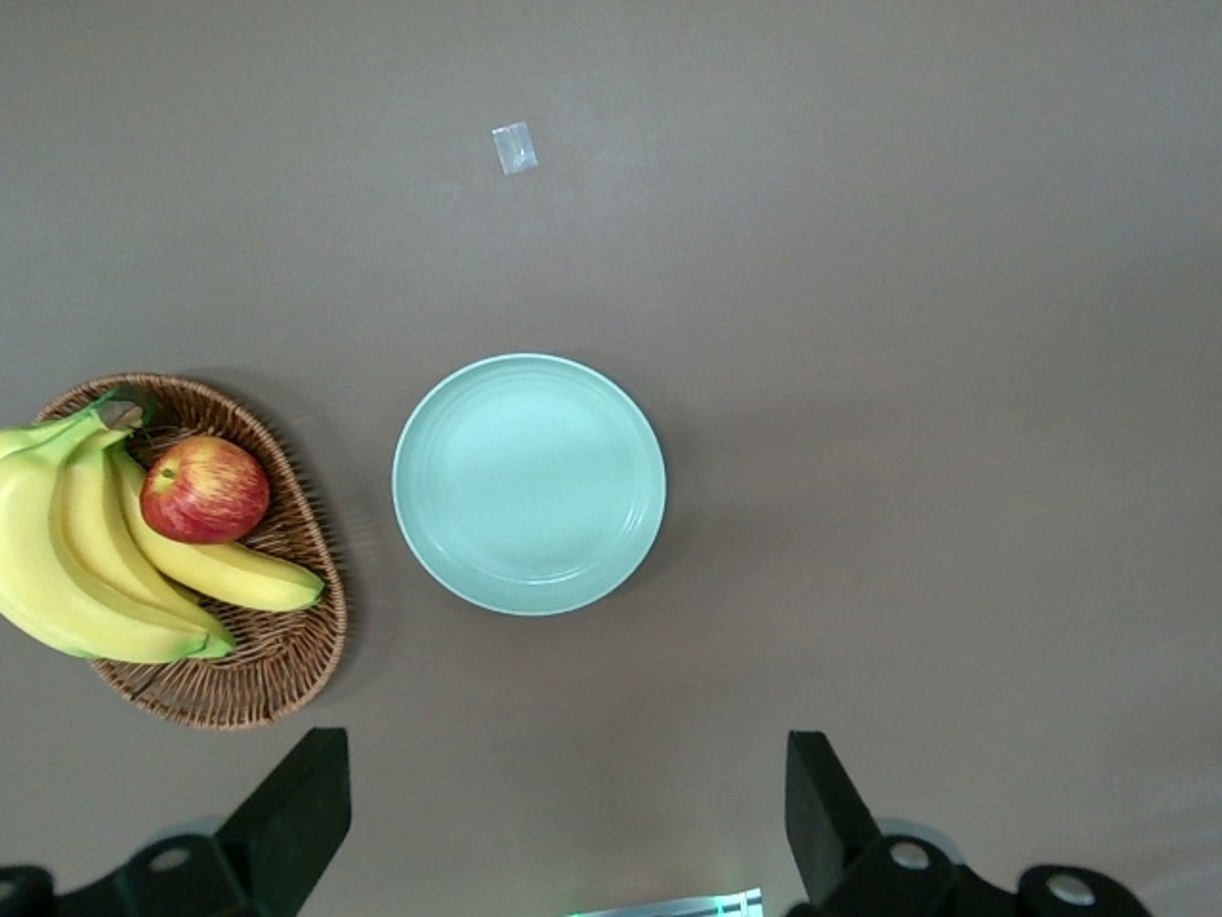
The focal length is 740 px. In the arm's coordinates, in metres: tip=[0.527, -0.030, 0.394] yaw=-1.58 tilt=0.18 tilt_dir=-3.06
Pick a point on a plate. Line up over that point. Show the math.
Plate: at (527, 486)
Where the gripper would land: (592, 412)
Offset right in the picture ≈ -0.050 m
Offset up in the picture ≈ -0.055 m
Picture right, in the arm's axes = (cos(yaw), sin(yaw)) = (cos(-1.58), sin(-1.58)) = (-0.009, -1.000)
Picture up, in the arm's axes = (-sin(yaw), cos(yaw)) = (1.000, -0.009)
Move = offset right * picture right + offset up * picture up = -0.050 * (-0.009, -1.000) + (-0.055) * (1.000, -0.009) = (-0.055, 0.050) m
Target = tip + move = (0.527, -0.030) + (-0.055, 0.050) = (0.472, 0.020) m
Distance to move = sqrt((-0.055)^2 + 0.050^2) = 0.074 m
Lined up already (within 0.02 m)? 0.074 >= 0.02, so no
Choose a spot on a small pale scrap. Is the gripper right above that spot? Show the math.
Small pale scrap: at (516, 148)
Where the gripper would land: (592, 412)
Offset right in the picture ≈ -0.048 m
Offset up in the picture ≈ 0.182 m
Picture right, in the arm's axes = (cos(yaw), sin(yaw)) = (cos(-1.58), sin(-1.58)) = (-0.009, -1.000)
Picture up, in the arm's axes = (-sin(yaw), cos(yaw)) = (1.000, -0.009)
Move = offset right * picture right + offset up * picture up = -0.048 * (-0.009, -1.000) + 0.182 * (1.000, -0.009) = (0.182, 0.046) m
Target = tip + move = (0.527, -0.030) + (0.182, 0.046) = (0.709, 0.016) m
Distance to move = sqrt(0.182^2 + 0.046^2) = 0.188 m
Lined up (within 0.02 m)? 0.188 >= 0.02, so no
